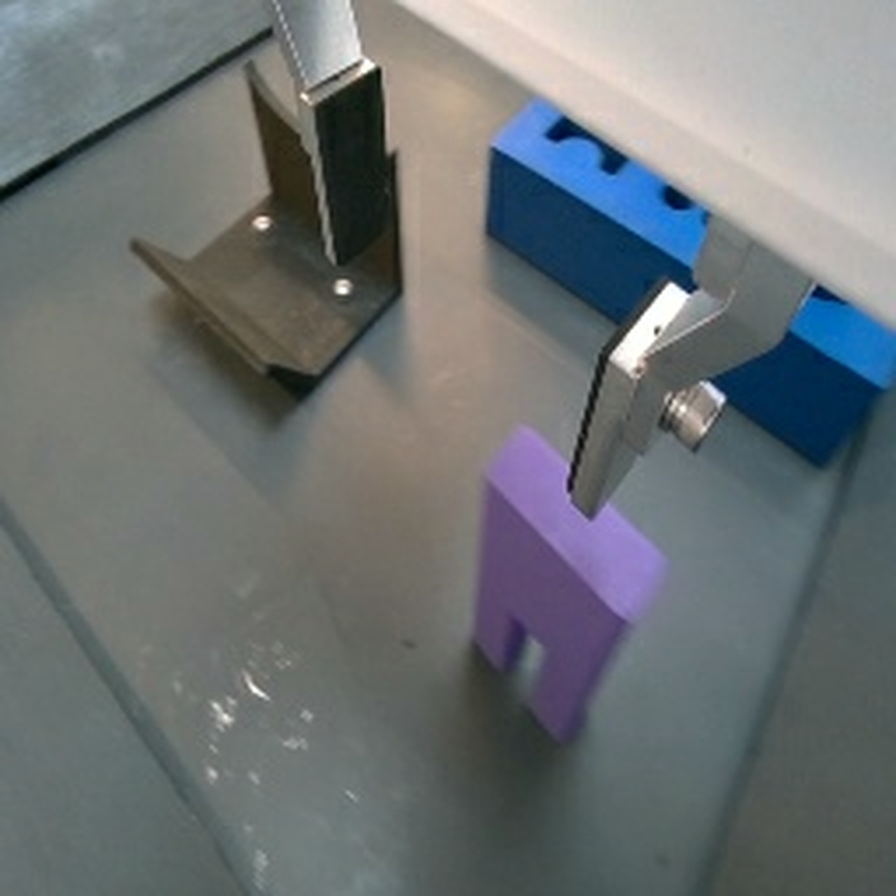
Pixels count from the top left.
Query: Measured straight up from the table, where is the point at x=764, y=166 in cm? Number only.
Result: 20.1
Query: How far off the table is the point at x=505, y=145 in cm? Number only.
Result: 4.9
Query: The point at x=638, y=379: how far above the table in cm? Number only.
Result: 15.5
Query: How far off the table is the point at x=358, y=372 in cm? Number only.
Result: 0.0
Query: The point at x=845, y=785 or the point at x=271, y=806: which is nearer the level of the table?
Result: point at x=271, y=806
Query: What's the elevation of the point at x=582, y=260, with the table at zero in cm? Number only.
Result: 2.0
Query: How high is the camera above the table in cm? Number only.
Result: 23.9
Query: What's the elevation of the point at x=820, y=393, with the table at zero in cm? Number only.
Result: 3.2
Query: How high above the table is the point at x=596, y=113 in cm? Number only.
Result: 19.6
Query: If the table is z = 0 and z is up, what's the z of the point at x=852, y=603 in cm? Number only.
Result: 2.2
